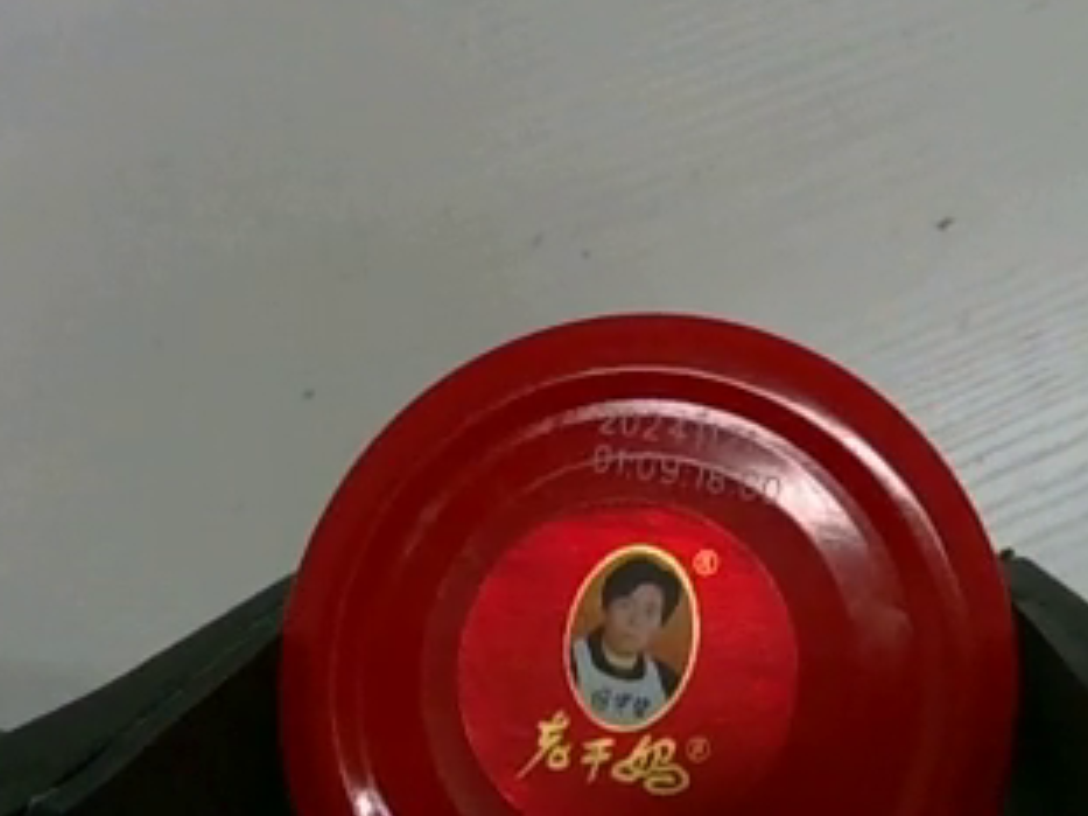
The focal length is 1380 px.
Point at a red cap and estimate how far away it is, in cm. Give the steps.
Pixel: (652, 621)
Edge pixels: (281, 695), (1012, 695)
Size in pixels = 1012 − 281 = 731 px
Physical size ≈ 6.1 cm
Depth = focal length × physical size / size in pixels = 1380 × 6.1 / 731 = 11.5 cm
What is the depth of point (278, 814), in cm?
12.2
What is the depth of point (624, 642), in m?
0.11
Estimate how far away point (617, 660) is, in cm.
11.1
